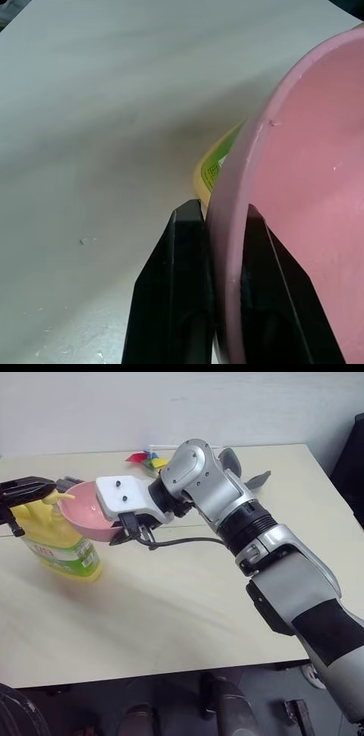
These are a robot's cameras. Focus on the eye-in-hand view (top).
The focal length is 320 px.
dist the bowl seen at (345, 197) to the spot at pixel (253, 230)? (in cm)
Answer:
About 8.4 cm.
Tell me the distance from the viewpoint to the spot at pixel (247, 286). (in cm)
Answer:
The spot at pixel (247, 286) sits about 6.0 cm away.
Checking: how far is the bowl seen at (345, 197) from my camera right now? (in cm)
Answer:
Approximately 13.4 cm.
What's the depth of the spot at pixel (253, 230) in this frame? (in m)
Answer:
About 0.071 m.
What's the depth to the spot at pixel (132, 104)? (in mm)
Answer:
Approximately 300 mm.
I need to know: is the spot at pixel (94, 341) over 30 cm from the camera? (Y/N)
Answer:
N.
